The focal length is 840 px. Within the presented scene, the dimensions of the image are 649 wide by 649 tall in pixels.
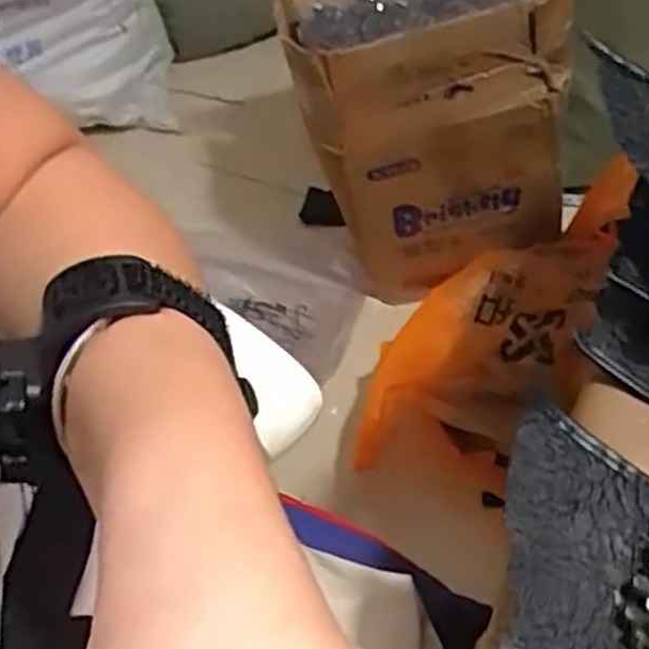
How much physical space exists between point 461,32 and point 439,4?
0.155 m

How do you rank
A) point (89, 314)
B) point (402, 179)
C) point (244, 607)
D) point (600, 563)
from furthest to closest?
point (402, 179)
point (600, 563)
point (89, 314)
point (244, 607)

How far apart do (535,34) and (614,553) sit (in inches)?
32.54

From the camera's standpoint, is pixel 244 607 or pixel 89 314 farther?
pixel 89 314

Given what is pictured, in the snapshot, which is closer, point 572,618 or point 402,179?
point 572,618

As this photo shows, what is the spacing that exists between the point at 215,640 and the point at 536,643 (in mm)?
154

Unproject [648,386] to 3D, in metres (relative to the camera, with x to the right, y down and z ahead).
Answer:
(0.131, 0.025, 0.324)

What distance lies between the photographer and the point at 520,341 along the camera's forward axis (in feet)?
3.304

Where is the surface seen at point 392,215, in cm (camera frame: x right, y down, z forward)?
(9.6, -14.5, 114.9)

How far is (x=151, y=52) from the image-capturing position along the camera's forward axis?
5.362 feet

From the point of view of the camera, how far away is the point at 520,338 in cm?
101.3

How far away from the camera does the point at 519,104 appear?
1046 mm

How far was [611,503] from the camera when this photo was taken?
299mm

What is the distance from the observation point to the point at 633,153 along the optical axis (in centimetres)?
32.3

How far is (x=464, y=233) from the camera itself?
1191 millimetres

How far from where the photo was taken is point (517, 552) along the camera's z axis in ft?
0.935

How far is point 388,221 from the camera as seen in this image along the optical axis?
115.9 centimetres

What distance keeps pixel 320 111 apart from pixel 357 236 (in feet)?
0.703

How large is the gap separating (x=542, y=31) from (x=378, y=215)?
1.021 feet

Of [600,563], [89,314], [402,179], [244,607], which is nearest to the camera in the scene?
[244,607]

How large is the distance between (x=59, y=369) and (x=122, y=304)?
0.087 ft

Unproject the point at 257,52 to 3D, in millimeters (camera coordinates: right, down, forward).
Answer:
(-109, -485, 1609)

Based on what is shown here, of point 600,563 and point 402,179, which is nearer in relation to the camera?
point 600,563
